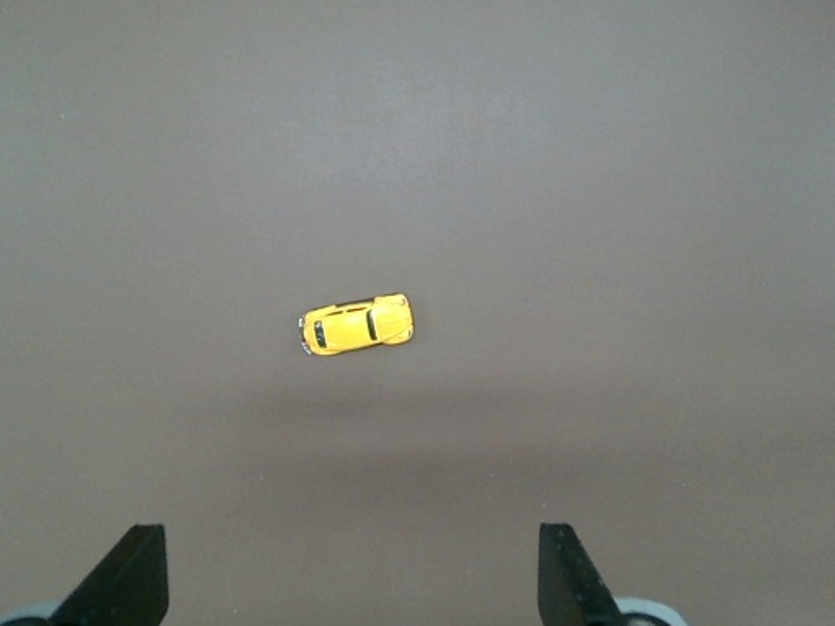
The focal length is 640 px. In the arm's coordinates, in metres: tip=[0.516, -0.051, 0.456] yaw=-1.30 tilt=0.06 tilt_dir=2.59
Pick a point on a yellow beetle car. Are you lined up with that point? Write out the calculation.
Yellow beetle car: at (343, 327)
Going straight down, the gripper lands at: (406, 300)
Offset right in the picture ≈ -0.058 m
Offset up in the picture ≈ -0.021 m
Picture right, in the arm's axes = (cos(yaw), sin(yaw)) = (cos(-1.30), sin(-1.30)) = (0.267, -0.964)
Picture up, in the arm's axes = (-sin(yaw), cos(yaw)) = (0.964, 0.267)
Move = offset right * picture right + offset up * picture up = -0.058 * (0.267, -0.964) + (-0.021) * (0.964, 0.267) = (-0.036, 0.050) m
New position = tip + move = (0.516, -0.051) + (-0.036, 0.050) = (0.480, -0.001) m
Distance to move = sqrt((-0.036)^2 + 0.050^2) = 0.062 m
Lined up (within 0.02 m)? 0.062 >= 0.02, so no
